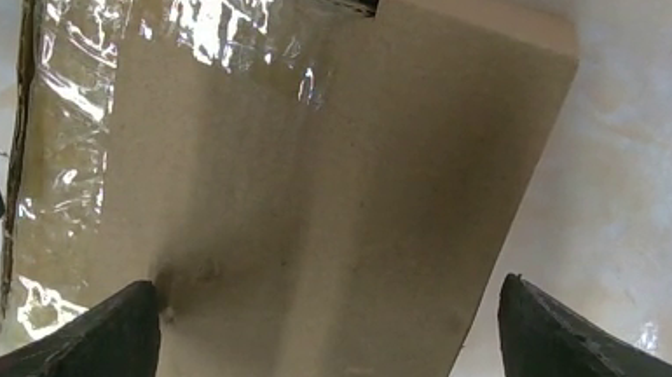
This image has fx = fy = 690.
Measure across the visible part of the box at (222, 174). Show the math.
Physical size ≈ 10.2 cm
Edges: (20, 93), (485, 279)
Size in the image = √((485 - 20)² + (279 - 93)²) = 501 px
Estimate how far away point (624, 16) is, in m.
0.16
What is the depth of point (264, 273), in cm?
13.9
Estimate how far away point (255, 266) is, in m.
0.14
